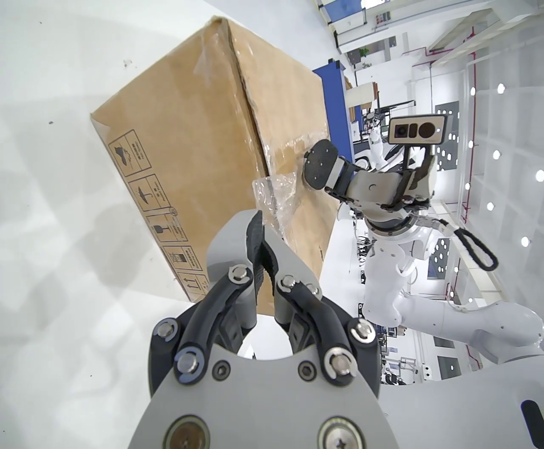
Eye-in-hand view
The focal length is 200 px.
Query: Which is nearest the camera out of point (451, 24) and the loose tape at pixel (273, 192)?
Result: The loose tape at pixel (273, 192).
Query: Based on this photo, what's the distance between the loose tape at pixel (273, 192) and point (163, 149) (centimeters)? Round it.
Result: Roughly 10cm.
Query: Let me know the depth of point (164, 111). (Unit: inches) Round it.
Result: Roughly 6in.
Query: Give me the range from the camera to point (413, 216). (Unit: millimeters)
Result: Roughly 263mm.
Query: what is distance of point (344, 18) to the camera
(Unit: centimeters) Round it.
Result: Roughly 467cm.
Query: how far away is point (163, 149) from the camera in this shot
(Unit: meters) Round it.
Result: Roughly 0.16m.
